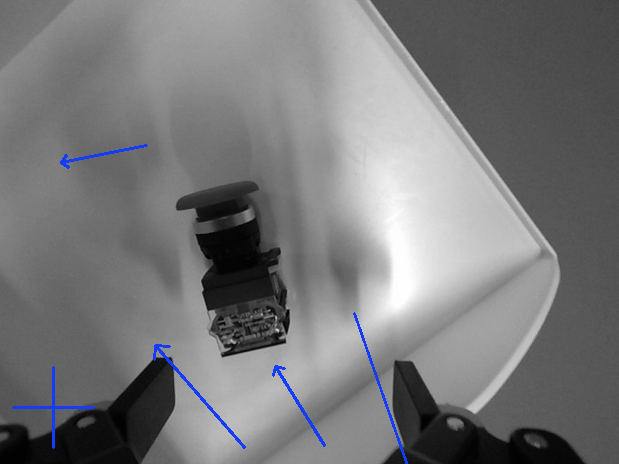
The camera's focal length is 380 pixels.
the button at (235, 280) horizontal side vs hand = left
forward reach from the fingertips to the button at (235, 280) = 11 mm
